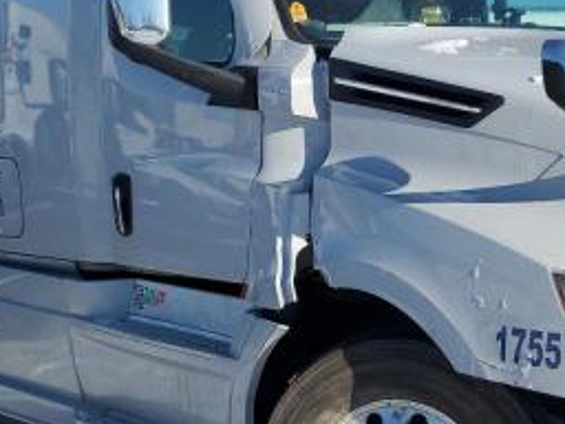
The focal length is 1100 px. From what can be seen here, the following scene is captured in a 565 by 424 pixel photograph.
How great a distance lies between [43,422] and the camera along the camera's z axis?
533 centimetres

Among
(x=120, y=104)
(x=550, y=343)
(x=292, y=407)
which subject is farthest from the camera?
(x=120, y=104)

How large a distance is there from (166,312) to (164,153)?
0.65m

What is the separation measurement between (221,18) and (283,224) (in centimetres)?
86

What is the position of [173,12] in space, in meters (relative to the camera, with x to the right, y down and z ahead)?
(-0.43, -0.80, 4.44)

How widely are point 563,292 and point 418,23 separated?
1552 mm

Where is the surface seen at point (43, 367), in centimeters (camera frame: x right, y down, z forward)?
(-114, 75, 541)

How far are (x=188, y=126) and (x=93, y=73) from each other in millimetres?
790

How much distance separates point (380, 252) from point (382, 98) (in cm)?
54

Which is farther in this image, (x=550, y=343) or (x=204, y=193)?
(x=204, y=193)

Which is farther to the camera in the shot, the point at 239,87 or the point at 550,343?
the point at 239,87

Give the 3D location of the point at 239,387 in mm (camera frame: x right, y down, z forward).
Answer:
(-152, 627, 3965)

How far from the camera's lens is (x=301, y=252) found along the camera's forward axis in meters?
3.82

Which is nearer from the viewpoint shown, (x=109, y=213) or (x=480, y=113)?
(x=480, y=113)

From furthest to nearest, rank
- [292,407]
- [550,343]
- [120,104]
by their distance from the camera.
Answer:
[120,104] > [292,407] > [550,343]

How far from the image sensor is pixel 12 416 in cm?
562

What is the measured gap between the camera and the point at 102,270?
5.10 meters

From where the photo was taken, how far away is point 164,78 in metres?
4.45

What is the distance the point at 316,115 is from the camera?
12.6 feet

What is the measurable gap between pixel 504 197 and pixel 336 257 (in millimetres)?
633

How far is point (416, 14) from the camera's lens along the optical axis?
425cm

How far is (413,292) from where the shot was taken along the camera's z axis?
3.31 meters

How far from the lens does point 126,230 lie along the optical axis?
15.7 feet
